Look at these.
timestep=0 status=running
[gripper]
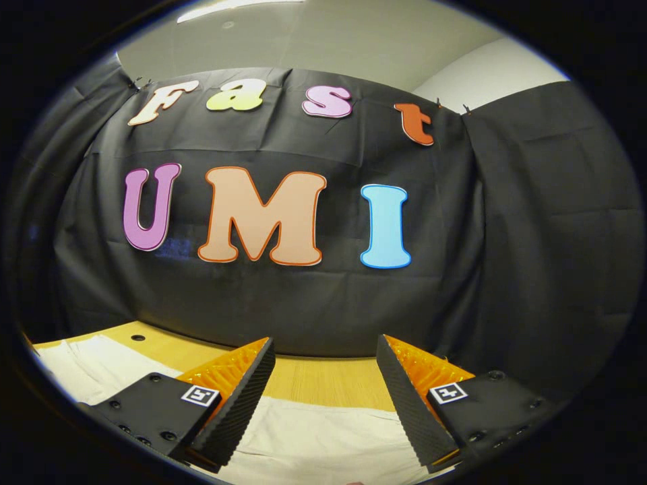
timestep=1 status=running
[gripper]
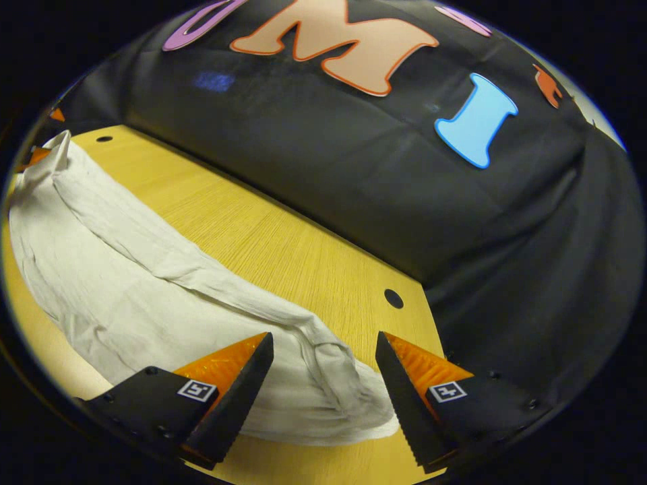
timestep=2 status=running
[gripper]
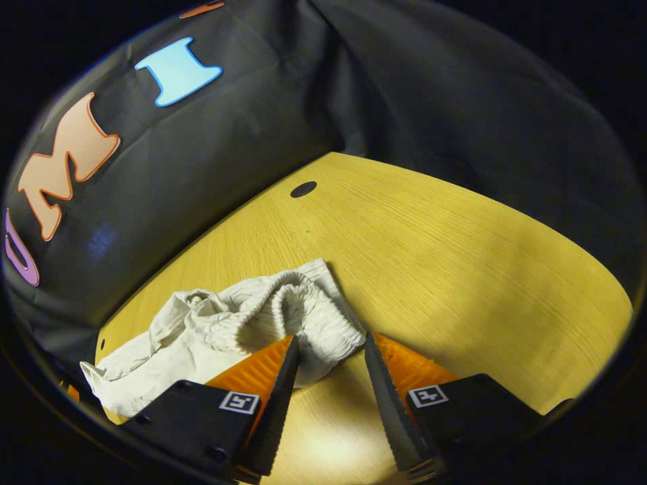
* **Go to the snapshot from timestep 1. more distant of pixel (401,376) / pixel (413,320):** pixel (413,320)
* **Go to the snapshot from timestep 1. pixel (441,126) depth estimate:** 13.7 inches
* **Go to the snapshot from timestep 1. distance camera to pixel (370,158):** 15.8 inches
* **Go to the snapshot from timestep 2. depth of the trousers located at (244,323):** 5.6 inches
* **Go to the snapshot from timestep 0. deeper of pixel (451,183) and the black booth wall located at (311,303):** pixel (451,183)
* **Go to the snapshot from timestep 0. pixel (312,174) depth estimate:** 25.2 inches
